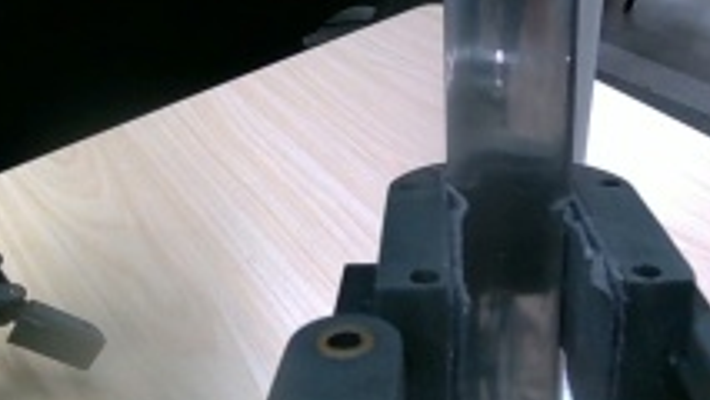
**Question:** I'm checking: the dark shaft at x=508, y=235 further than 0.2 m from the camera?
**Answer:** no

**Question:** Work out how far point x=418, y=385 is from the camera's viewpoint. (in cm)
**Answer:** 7.7 cm

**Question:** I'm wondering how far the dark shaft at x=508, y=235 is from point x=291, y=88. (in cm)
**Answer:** 49.8 cm

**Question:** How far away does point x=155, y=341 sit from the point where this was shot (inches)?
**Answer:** 15.5 in

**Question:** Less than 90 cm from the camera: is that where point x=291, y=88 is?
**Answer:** yes

